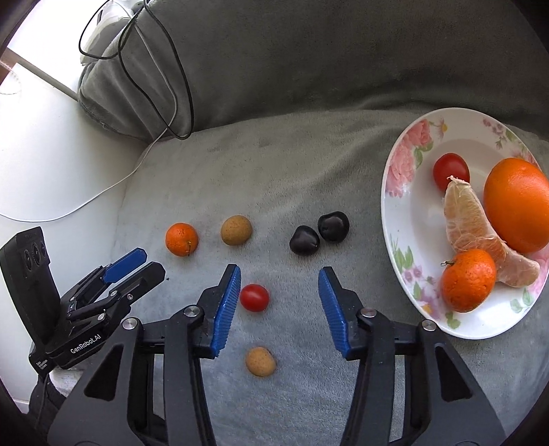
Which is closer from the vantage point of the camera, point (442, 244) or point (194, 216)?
point (442, 244)

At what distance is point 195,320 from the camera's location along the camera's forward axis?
0.071 metres

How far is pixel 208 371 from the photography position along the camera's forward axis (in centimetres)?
18.1

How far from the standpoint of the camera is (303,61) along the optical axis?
162 millimetres

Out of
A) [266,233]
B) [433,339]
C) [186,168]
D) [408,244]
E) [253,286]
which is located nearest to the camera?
[433,339]

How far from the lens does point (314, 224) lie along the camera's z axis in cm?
17.7

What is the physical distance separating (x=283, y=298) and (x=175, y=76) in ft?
0.901

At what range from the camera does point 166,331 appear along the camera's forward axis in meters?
0.063

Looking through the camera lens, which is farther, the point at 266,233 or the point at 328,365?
the point at 266,233

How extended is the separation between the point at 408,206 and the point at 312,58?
16.0cm

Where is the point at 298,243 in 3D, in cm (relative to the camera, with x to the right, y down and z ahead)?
(1.8, 1.6, 16.4)

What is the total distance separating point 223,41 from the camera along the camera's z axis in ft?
0.474

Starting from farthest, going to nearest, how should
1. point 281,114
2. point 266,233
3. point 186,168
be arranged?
1. point 186,168
2. point 281,114
3. point 266,233

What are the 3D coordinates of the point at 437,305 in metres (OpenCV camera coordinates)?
(0.105, 0.055, 0.100)

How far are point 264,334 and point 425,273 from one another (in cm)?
14.0

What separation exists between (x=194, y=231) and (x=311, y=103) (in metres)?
0.200

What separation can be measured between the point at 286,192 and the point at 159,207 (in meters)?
0.196

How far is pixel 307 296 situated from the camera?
165 mm

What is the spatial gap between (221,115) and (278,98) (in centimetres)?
9.2

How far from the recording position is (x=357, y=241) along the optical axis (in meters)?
0.160

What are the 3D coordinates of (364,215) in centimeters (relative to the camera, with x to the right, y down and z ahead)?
(7.3, -0.5, 16.2)

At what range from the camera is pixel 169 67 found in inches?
6.94

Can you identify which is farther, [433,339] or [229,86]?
[229,86]
